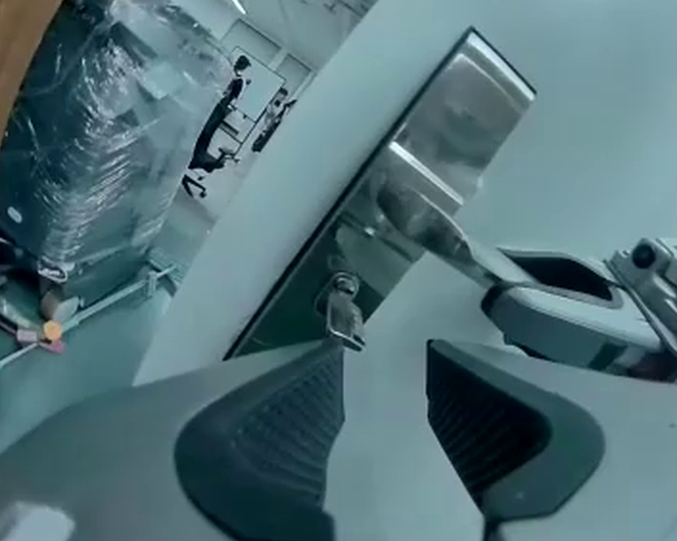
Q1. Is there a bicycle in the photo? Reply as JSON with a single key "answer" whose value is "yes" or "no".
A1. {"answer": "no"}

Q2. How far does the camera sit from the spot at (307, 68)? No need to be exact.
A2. 3499 mm

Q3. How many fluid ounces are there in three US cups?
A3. 24 fluid ounces

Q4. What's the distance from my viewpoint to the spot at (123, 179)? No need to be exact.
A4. 704 mm

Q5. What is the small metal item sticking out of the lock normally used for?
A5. It is a key, normally used to lock and unlock a door.

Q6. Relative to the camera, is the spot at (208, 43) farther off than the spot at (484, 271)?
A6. yep

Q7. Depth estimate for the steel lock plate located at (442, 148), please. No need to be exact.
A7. 162 mm

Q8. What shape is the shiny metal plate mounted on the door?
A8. It is a long, narrow rectangle.

